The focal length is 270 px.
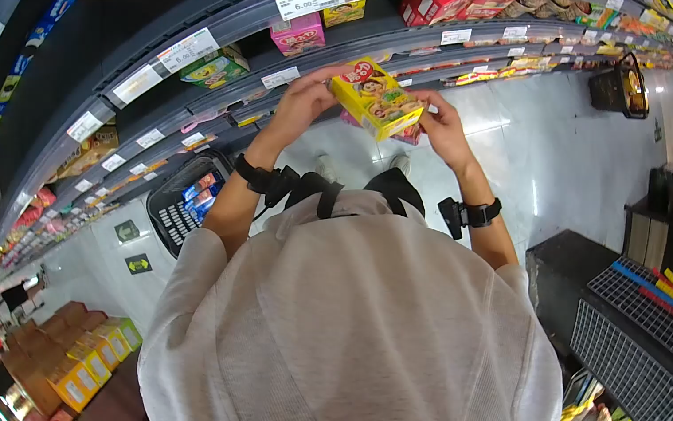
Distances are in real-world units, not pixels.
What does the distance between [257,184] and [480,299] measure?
325 mm

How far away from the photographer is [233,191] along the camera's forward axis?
1.229ft

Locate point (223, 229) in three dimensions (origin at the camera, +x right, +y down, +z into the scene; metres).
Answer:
(-0.167, 0.029, 0.378)

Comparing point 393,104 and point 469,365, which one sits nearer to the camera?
point 469,365

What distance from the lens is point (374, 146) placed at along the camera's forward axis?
147.4 cm

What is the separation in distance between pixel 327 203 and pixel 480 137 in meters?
1.46

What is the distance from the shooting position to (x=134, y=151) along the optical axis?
1.946 ft

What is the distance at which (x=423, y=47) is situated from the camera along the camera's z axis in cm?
64.1

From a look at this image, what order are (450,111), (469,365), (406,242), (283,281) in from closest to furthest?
1. (469,365)
2. (283,281)
3. (406,242)
4. (450,111)

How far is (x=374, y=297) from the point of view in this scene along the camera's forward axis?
0.22 metres

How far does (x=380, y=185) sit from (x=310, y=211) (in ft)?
1.15

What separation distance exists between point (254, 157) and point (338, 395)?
1.036ft

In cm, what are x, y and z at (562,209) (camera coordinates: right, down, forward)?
(186.9, 1.9, 167.8)

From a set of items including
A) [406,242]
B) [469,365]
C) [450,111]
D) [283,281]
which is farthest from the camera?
[450,111]

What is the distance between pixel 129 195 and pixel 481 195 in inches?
77.31

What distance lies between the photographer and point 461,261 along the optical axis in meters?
0.30

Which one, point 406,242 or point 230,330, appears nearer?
point 230,330

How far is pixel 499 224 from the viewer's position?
0.39 meters

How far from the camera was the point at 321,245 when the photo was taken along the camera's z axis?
300 mm

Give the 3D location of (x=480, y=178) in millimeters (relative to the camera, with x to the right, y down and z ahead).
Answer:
(222, -48, 379)

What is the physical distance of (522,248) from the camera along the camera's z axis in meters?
1.72

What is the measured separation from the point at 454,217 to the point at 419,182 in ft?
4.13

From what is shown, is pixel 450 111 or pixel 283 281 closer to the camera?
pixel 283 281
